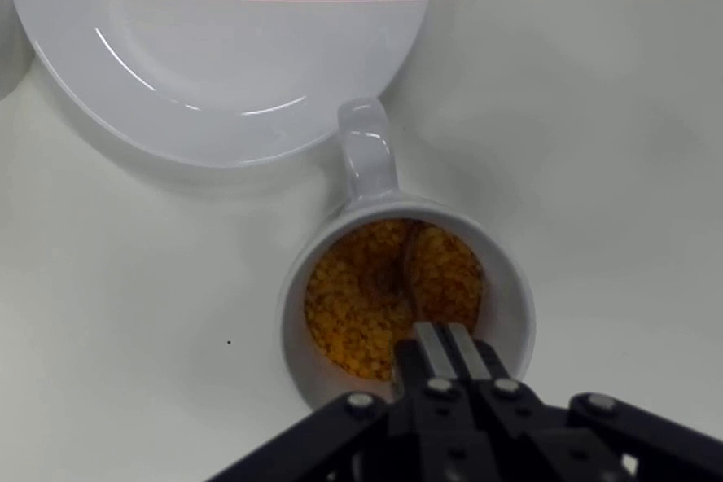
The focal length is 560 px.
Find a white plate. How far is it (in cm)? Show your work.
Position in the image: (213, 80)
Endpoints: (59, 83), (387, 83)
Size in pixels = 387 - 59 = 328 px
Actual size ≈ 15.4 cm
Distance from the camera = focal length · actual size / size in pixels = 560 · 15.4 / 328 = 26.3 cm
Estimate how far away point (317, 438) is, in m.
0.11
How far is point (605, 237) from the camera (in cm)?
28.2
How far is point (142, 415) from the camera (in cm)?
31.4
